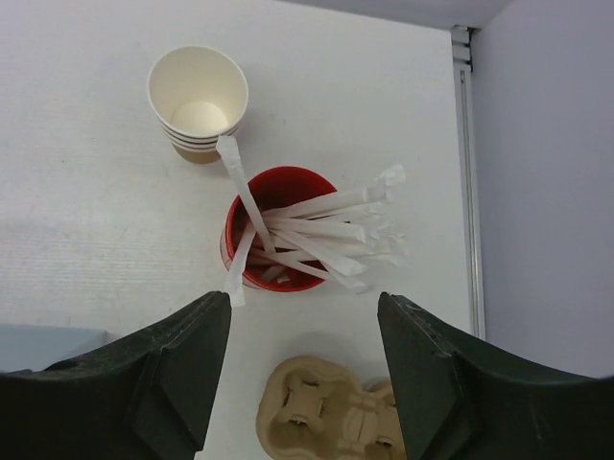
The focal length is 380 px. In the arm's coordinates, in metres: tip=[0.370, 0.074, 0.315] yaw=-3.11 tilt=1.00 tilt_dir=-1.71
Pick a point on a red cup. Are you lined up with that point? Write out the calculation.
Red cup: at (278, 176)
Going straight down, the gripper lands at: (248, 272)
Gap right in the picture ≈ 0.026 m
Gap up in the picture ≈ 0.084 m
Picture right, in the arm's axes = (cos(yaw), sin(yaw)) = (cos(-3.11), sin(-3.11)) = (-1.000, -0.032)
Picture up, in the arm's axes = (-sin(yaw), cos(yaw)) = (0.032, -1.000)
Move = gap right × picture right + gap up × picture up = 0.026 × (-1.000, -0.032) + 0.084 × (0.032, -1.000) = (-0.023, -0.085) m
Target = tip + move = (0.370, 0.074) + (-0.023, -0.085) = (0.347, -0.011) m
Distance to move = √((-0.023)² + (-0.085)²) = 0.088 m
Lined up (within 0.02 m)? 0.088 ≥ 0.02, so no
